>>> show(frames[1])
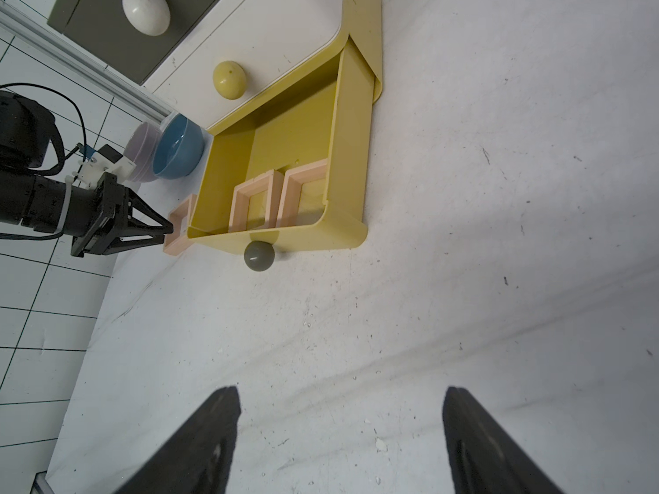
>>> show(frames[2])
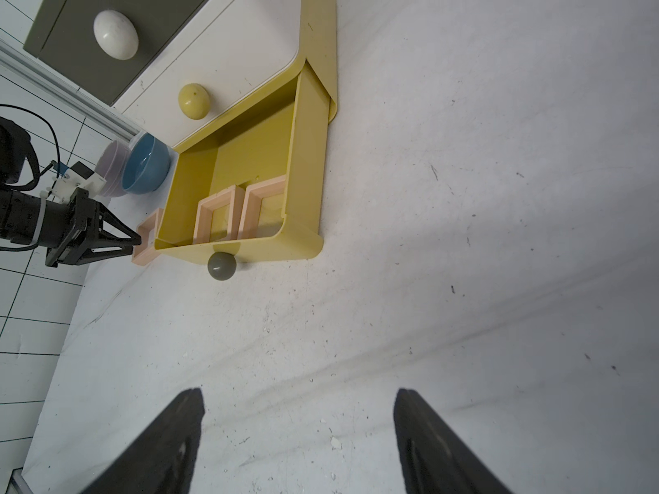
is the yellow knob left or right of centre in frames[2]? left
